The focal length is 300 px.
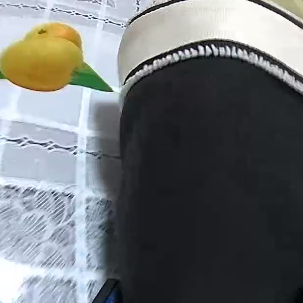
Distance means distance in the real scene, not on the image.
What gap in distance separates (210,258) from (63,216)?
66 mm

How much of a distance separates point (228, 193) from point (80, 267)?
2.53 inches

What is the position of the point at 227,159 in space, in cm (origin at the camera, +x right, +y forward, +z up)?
(2.5, 9.8, -0.2)

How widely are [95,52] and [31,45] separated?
4.6 cm

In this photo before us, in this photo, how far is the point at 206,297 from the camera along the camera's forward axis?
79 millimetres

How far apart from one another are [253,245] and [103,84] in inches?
5.27

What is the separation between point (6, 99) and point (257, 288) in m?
0.15

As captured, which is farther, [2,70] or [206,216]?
[2,70]

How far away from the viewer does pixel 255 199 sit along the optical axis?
96 mm

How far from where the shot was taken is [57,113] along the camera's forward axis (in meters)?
0.15

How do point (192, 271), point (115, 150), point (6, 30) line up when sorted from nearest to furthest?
point (192, 271) → point (115, 150) → point (6, 30)

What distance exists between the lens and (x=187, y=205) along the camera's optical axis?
9.2 centimetres

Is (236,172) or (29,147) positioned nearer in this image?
(236,172)

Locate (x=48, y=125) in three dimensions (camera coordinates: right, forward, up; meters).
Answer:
(-0.052, 0.146, 0.014)

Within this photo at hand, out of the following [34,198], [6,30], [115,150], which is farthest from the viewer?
[6,30]

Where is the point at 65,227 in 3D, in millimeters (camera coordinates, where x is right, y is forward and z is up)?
(-36, 118, -29)

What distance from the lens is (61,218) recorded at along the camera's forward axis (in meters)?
0.12

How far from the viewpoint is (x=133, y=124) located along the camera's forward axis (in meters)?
0.12

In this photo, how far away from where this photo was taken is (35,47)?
18.0 centimetres

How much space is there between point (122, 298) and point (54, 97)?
11.1cm

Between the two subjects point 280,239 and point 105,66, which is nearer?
point 280,239

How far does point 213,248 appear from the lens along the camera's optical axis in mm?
86

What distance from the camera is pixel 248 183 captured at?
9.7cm
